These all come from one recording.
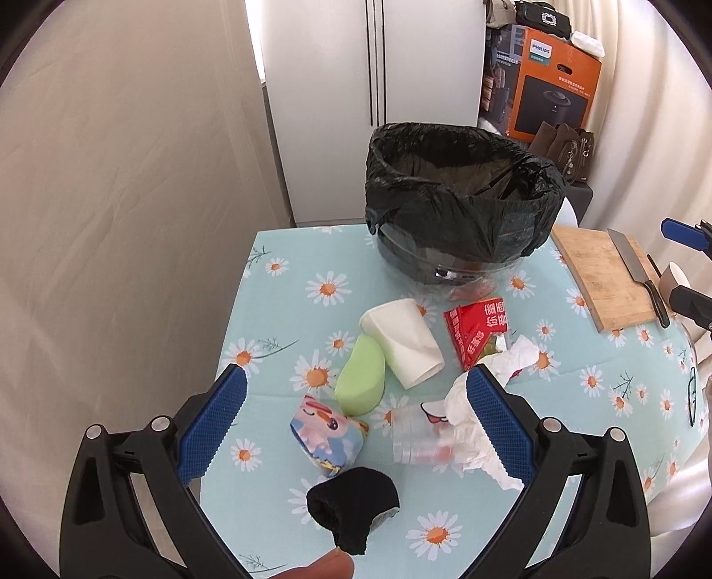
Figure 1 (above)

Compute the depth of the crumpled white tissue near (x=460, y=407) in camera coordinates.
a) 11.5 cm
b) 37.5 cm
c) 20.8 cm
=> c
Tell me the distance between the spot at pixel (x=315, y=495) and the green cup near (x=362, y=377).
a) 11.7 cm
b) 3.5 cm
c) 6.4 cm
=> a
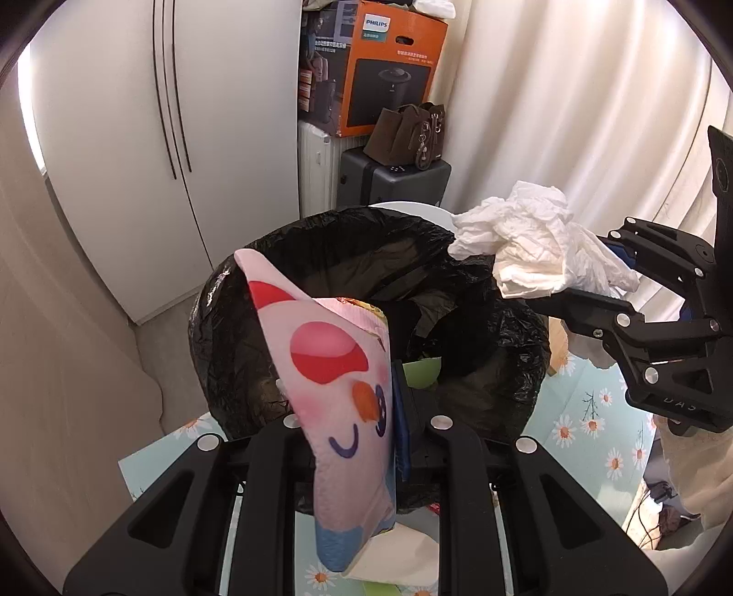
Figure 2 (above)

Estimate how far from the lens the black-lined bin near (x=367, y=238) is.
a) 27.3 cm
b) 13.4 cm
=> a
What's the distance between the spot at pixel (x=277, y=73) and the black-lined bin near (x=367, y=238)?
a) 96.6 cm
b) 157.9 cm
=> a
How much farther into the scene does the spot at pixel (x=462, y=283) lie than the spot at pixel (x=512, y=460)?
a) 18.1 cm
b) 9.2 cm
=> a
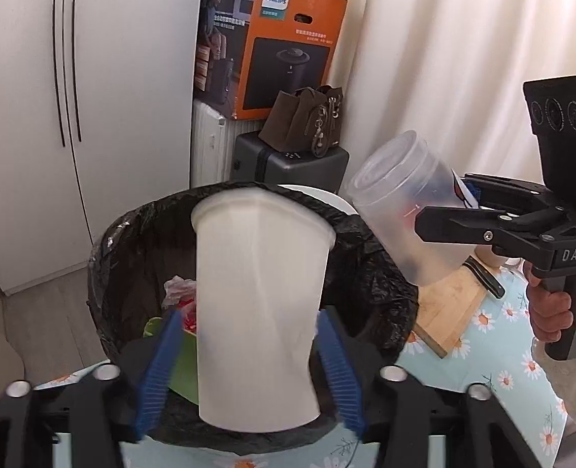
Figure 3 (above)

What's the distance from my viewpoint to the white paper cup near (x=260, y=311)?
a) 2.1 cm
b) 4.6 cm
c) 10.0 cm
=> c
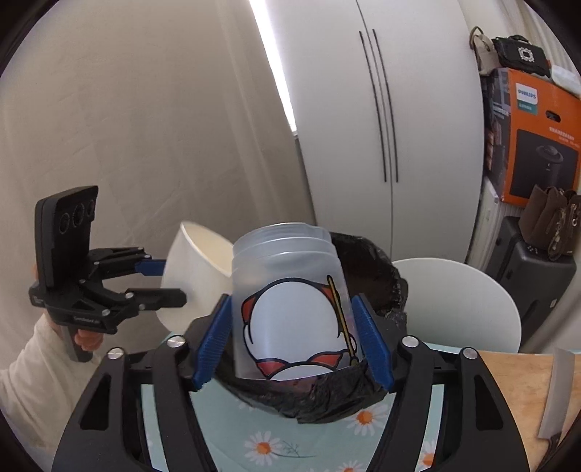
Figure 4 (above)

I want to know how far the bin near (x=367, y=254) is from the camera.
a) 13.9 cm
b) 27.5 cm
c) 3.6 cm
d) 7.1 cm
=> b
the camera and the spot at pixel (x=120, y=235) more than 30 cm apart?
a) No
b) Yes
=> b
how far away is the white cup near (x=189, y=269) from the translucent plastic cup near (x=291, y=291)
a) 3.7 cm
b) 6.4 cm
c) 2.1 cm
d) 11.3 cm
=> d
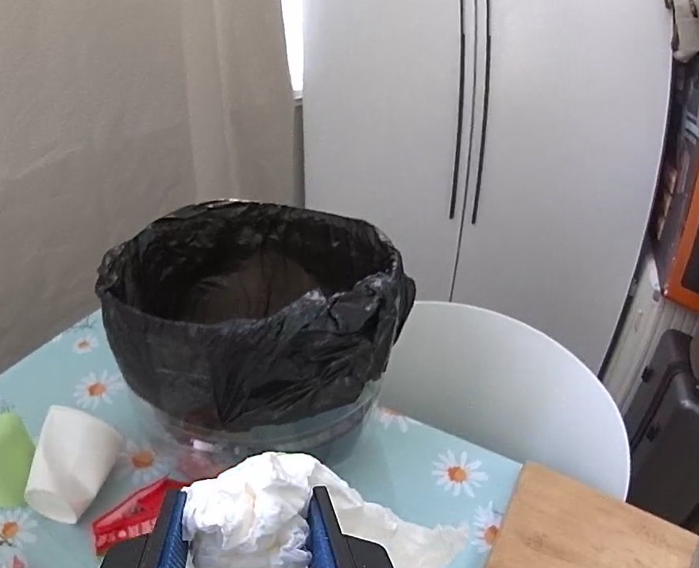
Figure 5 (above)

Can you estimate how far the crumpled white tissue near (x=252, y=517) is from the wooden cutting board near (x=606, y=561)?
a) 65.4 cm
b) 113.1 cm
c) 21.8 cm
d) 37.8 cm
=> d
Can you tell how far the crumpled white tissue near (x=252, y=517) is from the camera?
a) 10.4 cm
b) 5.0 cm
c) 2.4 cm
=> a
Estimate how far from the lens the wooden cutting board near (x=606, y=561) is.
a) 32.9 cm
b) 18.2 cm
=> a
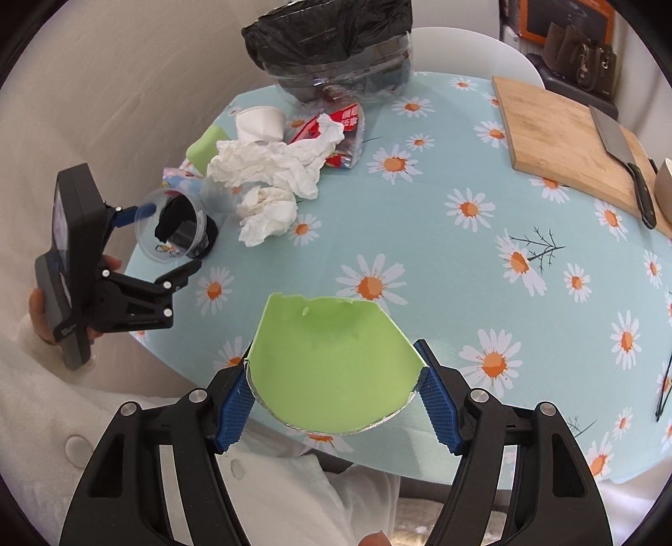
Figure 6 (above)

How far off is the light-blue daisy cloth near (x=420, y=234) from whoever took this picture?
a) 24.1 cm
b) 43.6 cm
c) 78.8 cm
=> a
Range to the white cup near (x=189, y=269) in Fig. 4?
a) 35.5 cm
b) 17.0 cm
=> b
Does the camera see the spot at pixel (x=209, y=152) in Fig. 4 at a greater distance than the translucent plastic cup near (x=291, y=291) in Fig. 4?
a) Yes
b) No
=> a
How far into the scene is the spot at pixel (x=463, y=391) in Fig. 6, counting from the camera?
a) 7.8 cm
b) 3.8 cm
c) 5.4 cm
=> a
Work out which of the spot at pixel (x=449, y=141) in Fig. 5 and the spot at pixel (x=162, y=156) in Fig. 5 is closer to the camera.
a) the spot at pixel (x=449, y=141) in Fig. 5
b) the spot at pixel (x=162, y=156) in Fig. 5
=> b
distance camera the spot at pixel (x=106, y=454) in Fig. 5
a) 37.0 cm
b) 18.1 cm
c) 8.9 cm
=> a
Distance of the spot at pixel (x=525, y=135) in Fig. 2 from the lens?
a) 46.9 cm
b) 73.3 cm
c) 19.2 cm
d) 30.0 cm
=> b
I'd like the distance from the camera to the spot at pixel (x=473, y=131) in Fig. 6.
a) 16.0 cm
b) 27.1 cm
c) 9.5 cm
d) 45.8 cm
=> b
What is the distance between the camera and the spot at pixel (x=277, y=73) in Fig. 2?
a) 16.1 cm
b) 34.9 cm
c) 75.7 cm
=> c
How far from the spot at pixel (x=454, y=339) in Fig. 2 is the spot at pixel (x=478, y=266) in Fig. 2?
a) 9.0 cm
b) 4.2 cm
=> a
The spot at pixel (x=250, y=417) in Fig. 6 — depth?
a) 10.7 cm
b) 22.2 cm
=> b
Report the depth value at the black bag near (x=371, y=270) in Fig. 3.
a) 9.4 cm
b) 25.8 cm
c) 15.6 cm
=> b
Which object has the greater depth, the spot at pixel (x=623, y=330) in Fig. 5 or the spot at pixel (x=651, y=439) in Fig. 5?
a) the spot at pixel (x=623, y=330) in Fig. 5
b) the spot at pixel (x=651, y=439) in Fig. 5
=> a
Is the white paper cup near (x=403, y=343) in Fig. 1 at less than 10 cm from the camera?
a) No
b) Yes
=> a
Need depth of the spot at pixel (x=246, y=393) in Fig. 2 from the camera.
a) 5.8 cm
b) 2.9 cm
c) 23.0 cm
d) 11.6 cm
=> c
